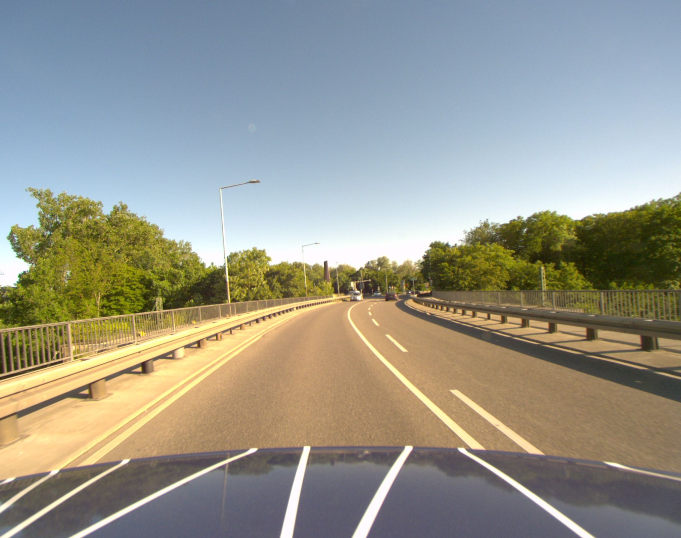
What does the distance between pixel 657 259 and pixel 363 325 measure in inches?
2693

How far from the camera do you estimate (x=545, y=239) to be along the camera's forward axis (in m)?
68.8

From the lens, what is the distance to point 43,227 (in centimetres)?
5296

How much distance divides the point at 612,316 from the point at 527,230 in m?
81.5

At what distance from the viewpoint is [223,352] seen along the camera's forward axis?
794 cm

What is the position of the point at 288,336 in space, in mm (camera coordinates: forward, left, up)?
(11379, 2124, -2632)

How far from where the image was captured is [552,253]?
237 feet

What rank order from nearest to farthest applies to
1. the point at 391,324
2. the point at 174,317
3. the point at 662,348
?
1. the point at 662,348
2. the point at 174,317
3. the point at 391,324

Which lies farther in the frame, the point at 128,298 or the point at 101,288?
the point at 128,298

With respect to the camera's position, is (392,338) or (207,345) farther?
(392,338)

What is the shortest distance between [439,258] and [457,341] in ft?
193

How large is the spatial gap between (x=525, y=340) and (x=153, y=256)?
6452 cm

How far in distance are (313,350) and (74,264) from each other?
1633 inches

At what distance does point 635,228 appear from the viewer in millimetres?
66992

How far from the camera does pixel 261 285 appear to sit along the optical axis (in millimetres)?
42368

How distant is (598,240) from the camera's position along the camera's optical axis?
68797 millimetres

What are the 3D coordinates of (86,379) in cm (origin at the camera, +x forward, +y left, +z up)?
(338, 325, -139)

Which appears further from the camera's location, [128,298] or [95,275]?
[128,298]

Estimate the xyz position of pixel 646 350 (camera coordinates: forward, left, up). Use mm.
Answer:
(6761, -6134, -1697)

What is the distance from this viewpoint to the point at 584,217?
73.6 meters

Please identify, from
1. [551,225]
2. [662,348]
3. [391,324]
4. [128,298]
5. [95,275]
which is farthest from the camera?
[551,225]

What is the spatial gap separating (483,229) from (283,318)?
6704cm

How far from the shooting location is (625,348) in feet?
24.8
